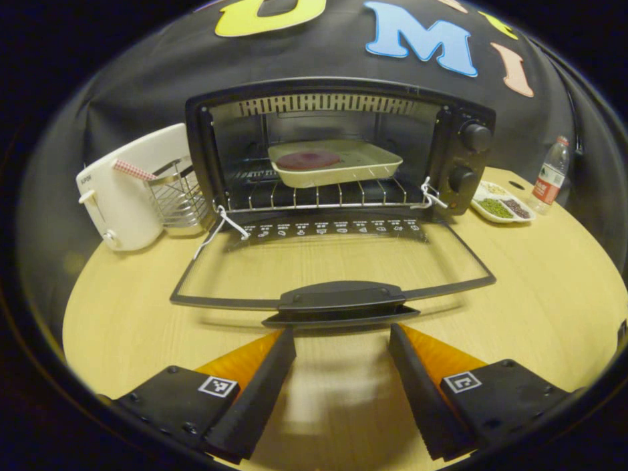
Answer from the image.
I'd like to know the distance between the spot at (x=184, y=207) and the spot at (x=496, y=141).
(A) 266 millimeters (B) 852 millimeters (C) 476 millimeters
B
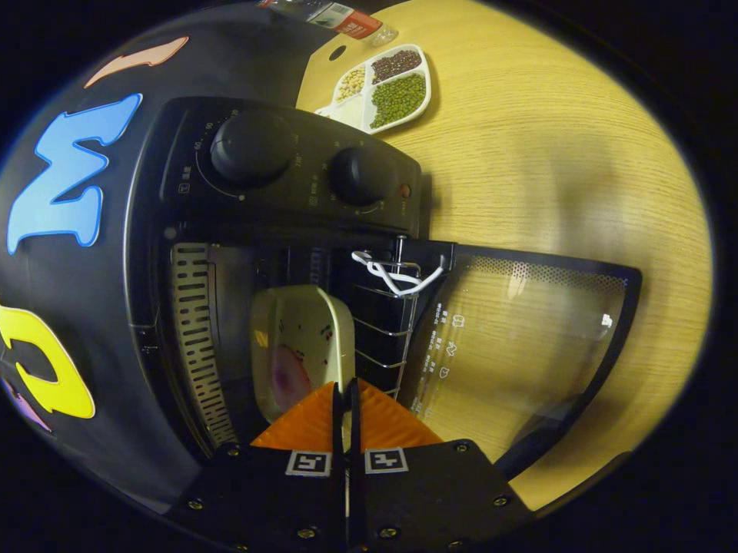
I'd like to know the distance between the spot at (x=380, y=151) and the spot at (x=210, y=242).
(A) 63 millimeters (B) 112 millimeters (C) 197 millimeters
B
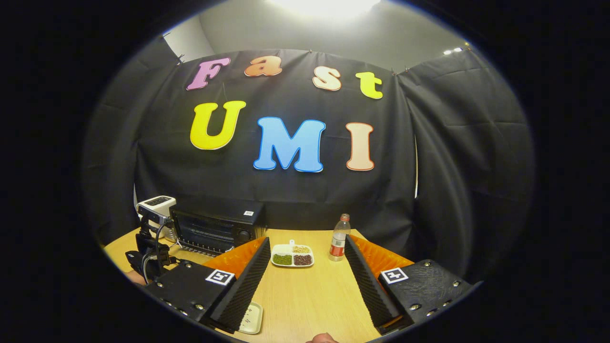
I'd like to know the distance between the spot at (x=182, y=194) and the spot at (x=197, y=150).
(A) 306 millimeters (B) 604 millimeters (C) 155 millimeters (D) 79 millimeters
A
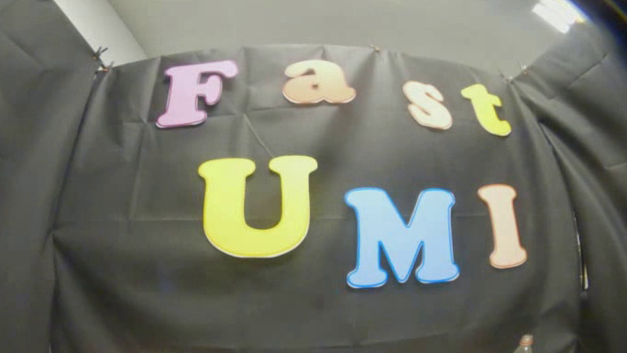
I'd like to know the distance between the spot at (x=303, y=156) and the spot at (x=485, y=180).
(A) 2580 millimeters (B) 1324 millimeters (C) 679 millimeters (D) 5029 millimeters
C
